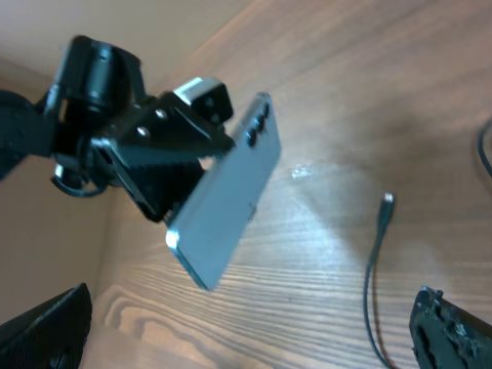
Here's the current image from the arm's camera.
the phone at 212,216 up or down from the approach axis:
down
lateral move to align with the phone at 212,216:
1.0 inches left
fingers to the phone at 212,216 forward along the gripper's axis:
4.5 inches
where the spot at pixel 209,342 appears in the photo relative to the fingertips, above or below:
below
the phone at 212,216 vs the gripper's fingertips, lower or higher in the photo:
higher
